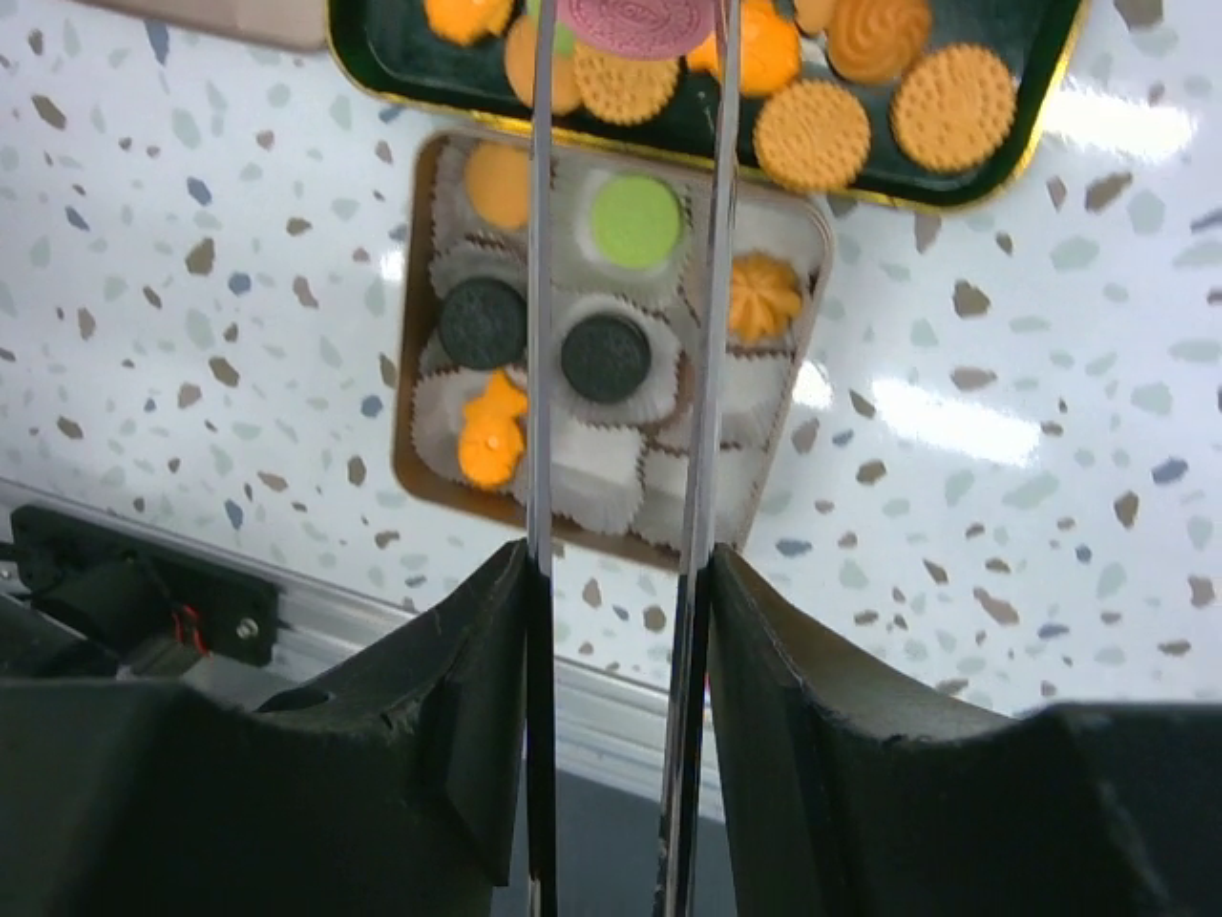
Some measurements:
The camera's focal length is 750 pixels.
Would the green cookie near x=634, y=214 go between two walls 4 in apart?
yes
Could you tell me how far apart the dark green tray near x=384, y=42 and the green cookie near x=634, y=214 really are? Tell me briefly.
approx 5.7 in
